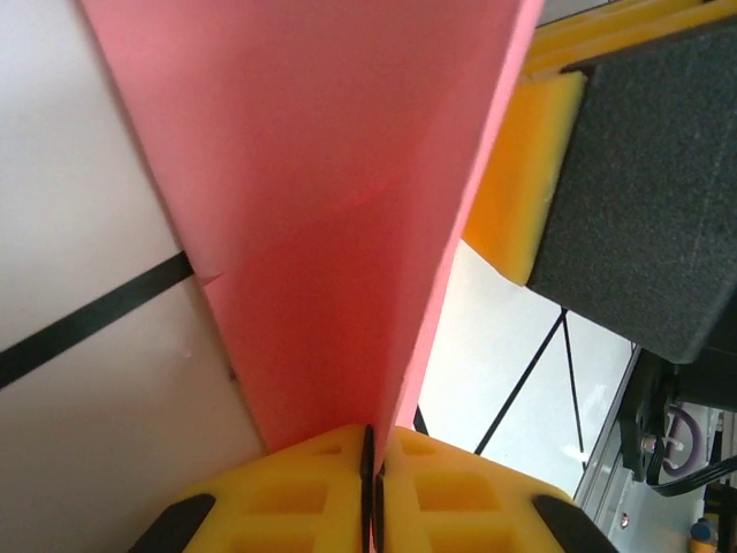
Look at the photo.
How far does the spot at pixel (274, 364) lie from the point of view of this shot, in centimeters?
8.1
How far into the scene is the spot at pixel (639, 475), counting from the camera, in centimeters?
30.5
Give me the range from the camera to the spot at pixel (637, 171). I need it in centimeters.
6.6
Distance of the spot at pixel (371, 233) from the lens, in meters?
0.078
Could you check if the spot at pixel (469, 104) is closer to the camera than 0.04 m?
nope
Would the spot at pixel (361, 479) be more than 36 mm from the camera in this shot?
yep
